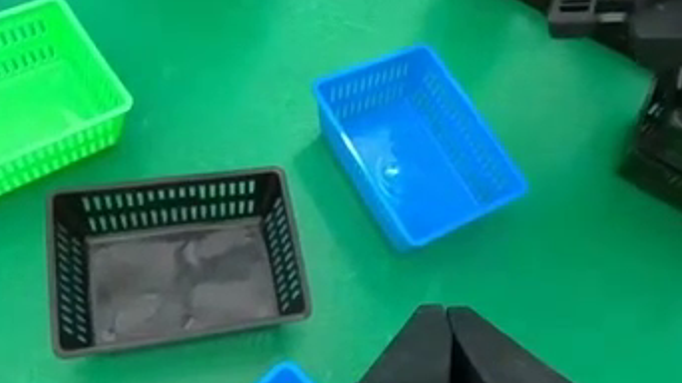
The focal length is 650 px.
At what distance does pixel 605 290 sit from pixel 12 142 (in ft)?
1.592

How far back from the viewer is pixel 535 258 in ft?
1.760

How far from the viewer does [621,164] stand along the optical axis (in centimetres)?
58.5

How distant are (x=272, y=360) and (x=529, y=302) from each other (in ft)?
0.702

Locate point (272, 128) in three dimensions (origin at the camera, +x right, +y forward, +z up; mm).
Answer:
(-56, 545, 51)

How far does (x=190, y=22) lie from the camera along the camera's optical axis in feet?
1.912

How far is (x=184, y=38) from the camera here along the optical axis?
22.56 inches

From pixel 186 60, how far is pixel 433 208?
0.244m

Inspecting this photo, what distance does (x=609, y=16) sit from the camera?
0.447 m

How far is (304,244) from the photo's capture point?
19.68 inches

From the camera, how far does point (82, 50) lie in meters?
0.489

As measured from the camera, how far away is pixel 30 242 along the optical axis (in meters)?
0.461

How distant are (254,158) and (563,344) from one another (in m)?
0.291

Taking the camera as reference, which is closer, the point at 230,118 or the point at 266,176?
the point at 266,176

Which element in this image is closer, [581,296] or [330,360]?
[330,360]

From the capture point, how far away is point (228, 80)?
0.560 metres

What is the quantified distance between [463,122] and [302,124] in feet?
0.444

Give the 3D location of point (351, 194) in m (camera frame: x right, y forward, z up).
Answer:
(0.010, 0.529, -0.003)

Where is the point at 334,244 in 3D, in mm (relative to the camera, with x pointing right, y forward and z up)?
(-5, 505, -42)

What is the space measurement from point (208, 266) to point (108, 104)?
0.140m
